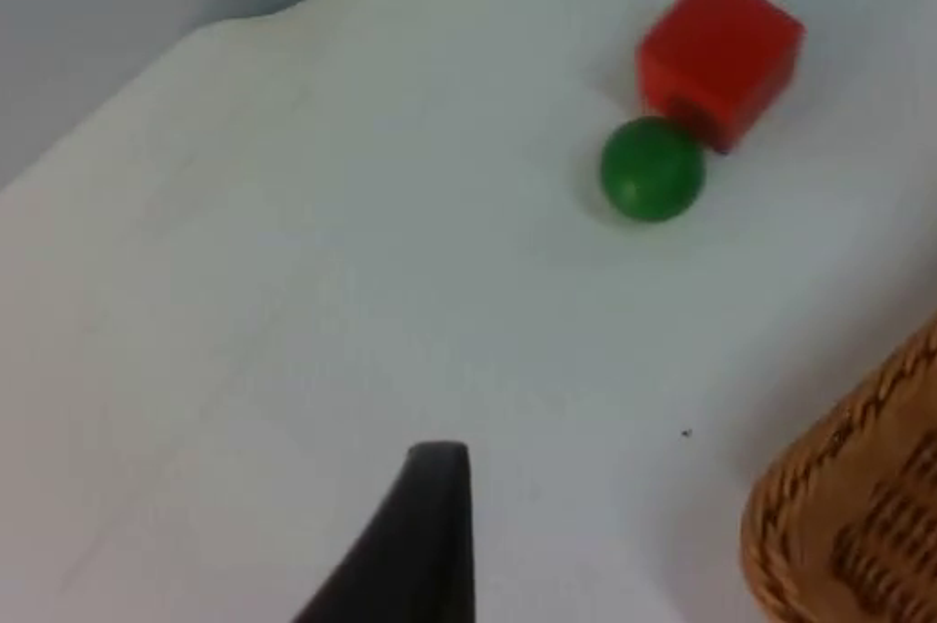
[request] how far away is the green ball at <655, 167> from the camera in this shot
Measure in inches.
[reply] roughly 17.6 inches
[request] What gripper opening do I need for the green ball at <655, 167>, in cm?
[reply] roughly 4.3 centimetres
